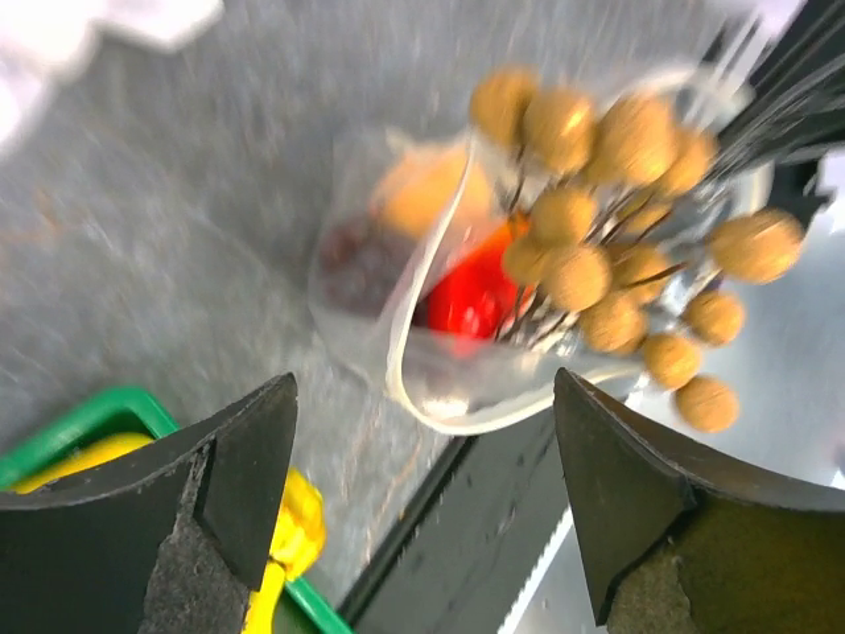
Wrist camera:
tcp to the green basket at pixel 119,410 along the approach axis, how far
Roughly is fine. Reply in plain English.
That'd be 5 centimetres.
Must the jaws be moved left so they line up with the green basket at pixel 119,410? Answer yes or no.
Yes
